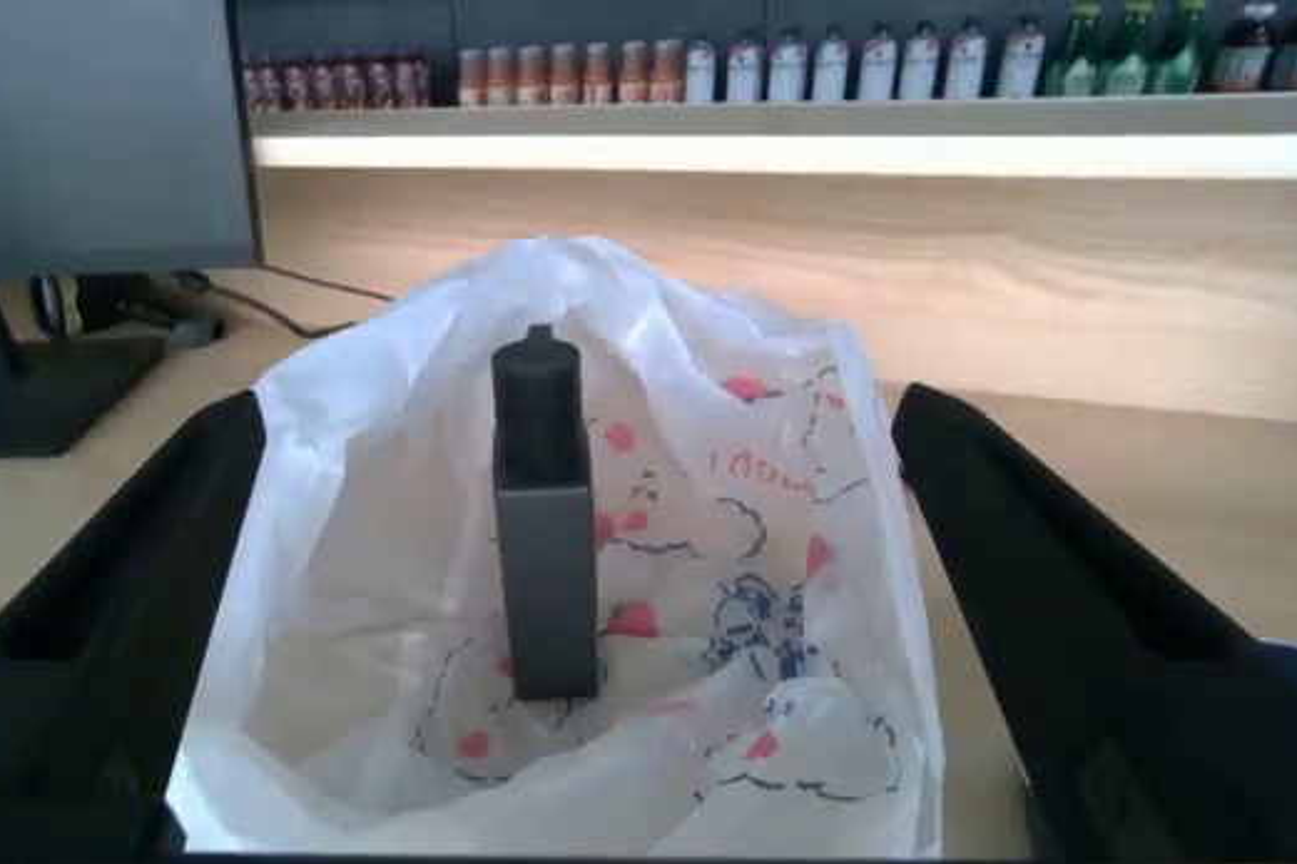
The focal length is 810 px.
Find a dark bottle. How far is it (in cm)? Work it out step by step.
Pixel: (543, 534)
Endpoints: (495, 517), (592, 509)
Apparent size = sqrt((592 - 495)^2 + (517 - 509)^2) = 97 px
Real size: about 3.2 cm
Distance = focal length * real size / apparent size = 810 * 3.2 / 97 = 26.7 cm
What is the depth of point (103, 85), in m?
0.495
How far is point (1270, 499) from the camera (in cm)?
39.4
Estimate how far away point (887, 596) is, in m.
0.228
